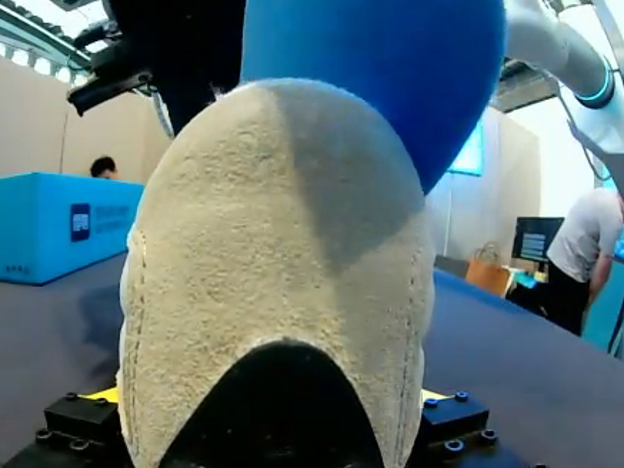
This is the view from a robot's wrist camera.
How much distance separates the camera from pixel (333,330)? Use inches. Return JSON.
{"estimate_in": 2.4}
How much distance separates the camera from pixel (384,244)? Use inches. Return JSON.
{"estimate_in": 2.7}
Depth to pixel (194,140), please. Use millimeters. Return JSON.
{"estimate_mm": 66}
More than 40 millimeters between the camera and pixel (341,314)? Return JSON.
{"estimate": true}
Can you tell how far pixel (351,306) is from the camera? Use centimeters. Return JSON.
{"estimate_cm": 6.3}
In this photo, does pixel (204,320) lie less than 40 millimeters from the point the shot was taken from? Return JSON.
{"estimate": false}
